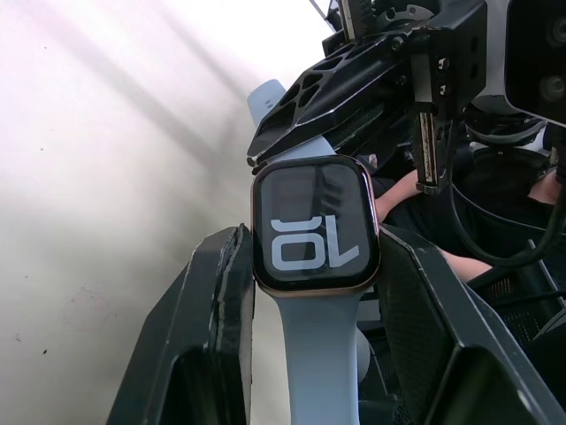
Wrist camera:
Question: Range to the spot at x=325, y=245? No need to be exact. Answer in a sentence.
Answer: The image puts the spot at x=325, y=245 at a depth of 4 in.

Question: Range to the spot at x=235, y=282? No need to be exact. Answer in a sentence.
Answer: The image puts the spot at x=235, y=282 at a depth of 3 in.

Question: Range to the spot at x=344, y=63? No need to be exact. Answer in a sentence.
Answer: The image puts the spot at x=344, y=63 at a depth of 5 in.

Question: Range to the spot at x=312, y=124? No need to be exact. Answer in a sentence.
Answer: The image puts the spot at x=312, y=124 at a depth of 4 in.

Question: Range to the spot at x=416, y=165? No need to be exact. Answer in a sentence.
Answer: The image puts the spot at x=416, y=165 at a depth of 6 in.

Question: Range to the spot at x=220, y=193? No need to be exact. Answer in a sentence.
Answer: The image puts the spot at x=220, y=193 at a depth of 7 in.

Question: Please give distance of the spot at x=220, y=193 from the spot at x=312, y=124. No need to be exact. Answer in a sentence.
Answer: Taking depth into account, the spot at x=220, y=193 and the spot at x=312, y=124 are 3 in apart.

